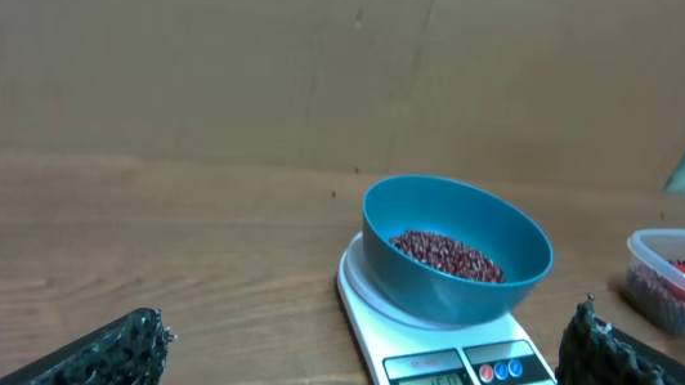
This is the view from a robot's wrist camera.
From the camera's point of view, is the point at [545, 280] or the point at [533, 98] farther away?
the point at [533, 98]
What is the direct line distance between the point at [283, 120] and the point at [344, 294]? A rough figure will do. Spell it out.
thirty-one centimetres
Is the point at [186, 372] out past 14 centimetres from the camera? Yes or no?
yes
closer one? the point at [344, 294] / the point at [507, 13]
the point at [344, 294]
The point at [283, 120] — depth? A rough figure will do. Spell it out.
sixty-one centimetres
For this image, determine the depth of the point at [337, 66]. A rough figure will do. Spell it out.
fifty-nine centimetres
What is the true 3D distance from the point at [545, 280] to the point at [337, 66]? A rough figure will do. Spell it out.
thirty-nine centimetres
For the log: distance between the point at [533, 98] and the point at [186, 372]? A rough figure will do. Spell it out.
sixty-four centimetres
